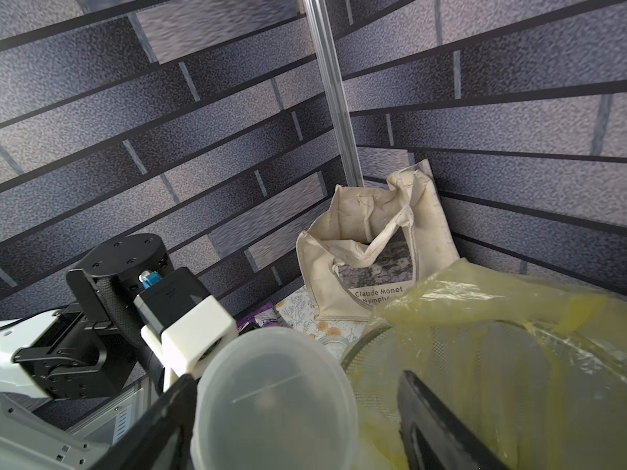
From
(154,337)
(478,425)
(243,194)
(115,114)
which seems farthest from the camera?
(243,194)

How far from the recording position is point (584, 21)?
0.34 meters

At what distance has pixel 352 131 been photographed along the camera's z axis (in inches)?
29.63

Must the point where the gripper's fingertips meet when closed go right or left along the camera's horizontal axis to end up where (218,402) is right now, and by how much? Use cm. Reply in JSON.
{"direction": "left", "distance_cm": 3.3}

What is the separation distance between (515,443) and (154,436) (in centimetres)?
37.9

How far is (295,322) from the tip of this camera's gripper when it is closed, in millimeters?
632

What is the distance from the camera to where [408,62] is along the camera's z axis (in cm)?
52.8

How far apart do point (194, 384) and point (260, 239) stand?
0.66m

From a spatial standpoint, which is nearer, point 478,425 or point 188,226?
point 478,425

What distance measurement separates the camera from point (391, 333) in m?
0.29

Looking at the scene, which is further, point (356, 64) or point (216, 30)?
point (356, 64)

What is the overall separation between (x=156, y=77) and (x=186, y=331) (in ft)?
1.88

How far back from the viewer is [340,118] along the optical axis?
0.73 metres

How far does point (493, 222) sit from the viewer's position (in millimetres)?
546

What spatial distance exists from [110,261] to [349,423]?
197 millimetres

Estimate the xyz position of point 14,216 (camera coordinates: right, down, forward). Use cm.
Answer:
(-56.9, -3.3, 45.5)

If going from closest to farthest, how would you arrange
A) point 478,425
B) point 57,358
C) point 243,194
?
point 57,358
point 478,425
point 243,194

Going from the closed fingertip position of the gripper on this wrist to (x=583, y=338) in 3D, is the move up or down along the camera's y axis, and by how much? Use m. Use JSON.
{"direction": "down", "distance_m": 0.021}

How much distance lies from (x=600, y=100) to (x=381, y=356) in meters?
0.40

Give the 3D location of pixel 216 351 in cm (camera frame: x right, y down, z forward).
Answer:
(-5.1, 5.8, 13.5)

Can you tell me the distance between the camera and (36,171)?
453mm

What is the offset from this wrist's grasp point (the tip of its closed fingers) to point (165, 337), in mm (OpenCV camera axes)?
(-65, -5, 27)

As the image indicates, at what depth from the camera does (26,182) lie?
17.73 inches

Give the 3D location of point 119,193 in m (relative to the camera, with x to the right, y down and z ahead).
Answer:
(-0.416, -0.084, 0.532)

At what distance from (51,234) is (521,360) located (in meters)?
0.77

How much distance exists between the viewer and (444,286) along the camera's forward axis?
0.23 m

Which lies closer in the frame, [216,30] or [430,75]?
[430,75]
